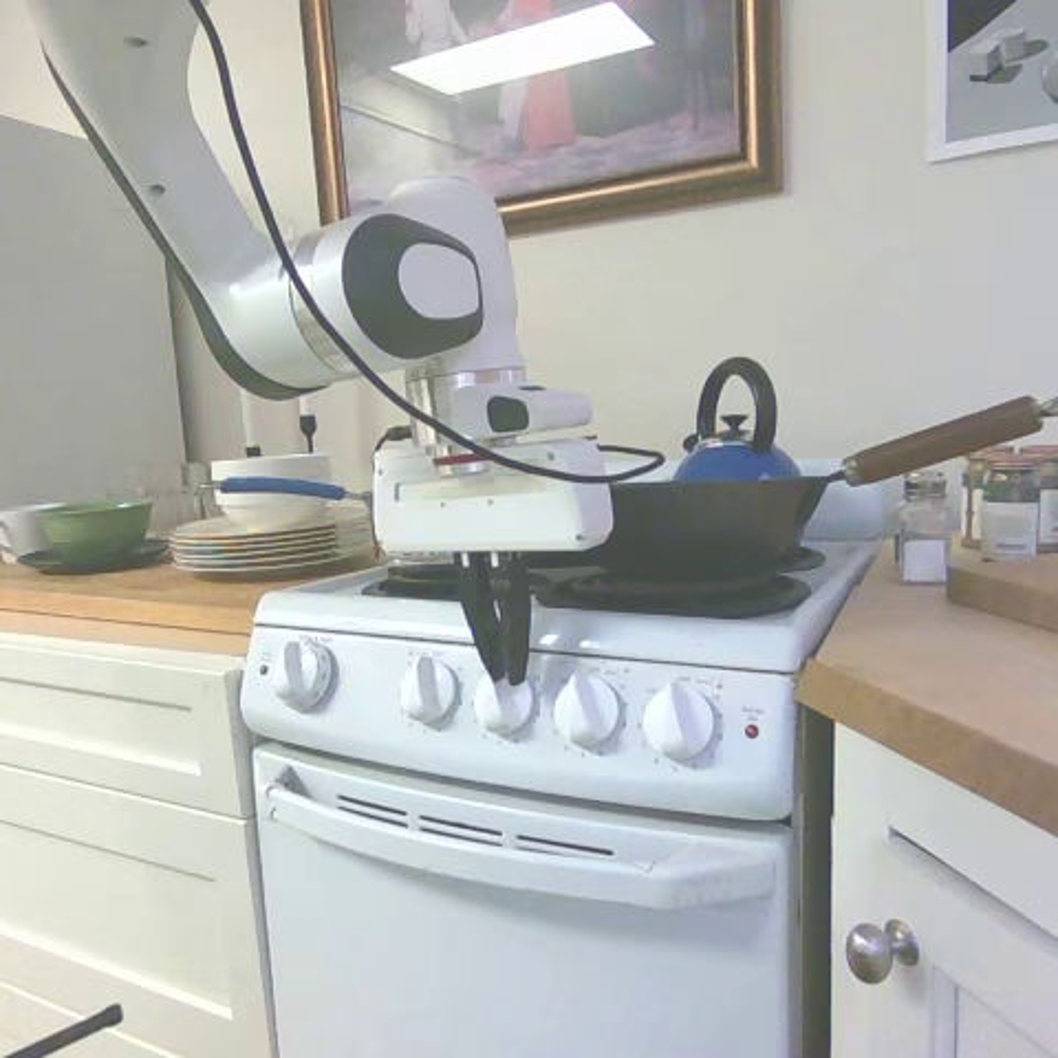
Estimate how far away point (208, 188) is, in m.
0.54
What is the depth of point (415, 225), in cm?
51.5
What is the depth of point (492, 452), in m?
0.58
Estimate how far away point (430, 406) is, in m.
0.59
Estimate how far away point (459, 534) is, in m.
0.63
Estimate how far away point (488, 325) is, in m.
0.58
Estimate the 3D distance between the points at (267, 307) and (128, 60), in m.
0.14
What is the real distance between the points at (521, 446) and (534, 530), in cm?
5.8
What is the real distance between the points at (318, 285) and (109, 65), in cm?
14.6
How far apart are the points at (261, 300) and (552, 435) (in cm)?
19.9
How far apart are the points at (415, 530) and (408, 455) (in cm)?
5.6
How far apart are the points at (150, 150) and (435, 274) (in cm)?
17.5
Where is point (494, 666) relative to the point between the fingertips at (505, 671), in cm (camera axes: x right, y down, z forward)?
-0.8, -0.4, -0.6
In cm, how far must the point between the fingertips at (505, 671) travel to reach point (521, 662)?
1.3
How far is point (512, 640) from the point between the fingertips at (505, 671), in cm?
2.9
